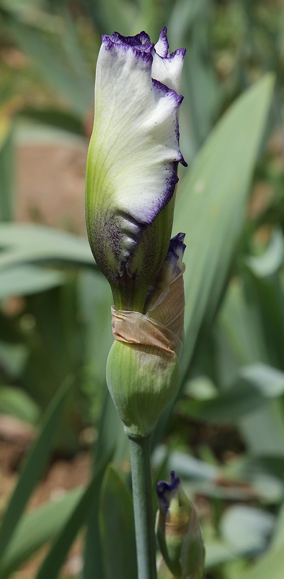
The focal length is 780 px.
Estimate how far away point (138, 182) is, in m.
0.21
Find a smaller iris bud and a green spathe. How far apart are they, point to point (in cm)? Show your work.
Smaller iris bud: at (150, 348), depth ≈ 21.9 cm
Green spathe: at (140, 384), depth ≈ 21.8 cm
Difference across the image ≈ 1.0 cm
Depth difference = 21.9 − 21.8 = 0.1 cm
Straight-line distance = √(difference across the image² + depth difference²) = √(1.0² + 0.1²) = 1.0 cm
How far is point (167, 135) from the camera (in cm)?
20.8
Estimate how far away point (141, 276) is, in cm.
21.6
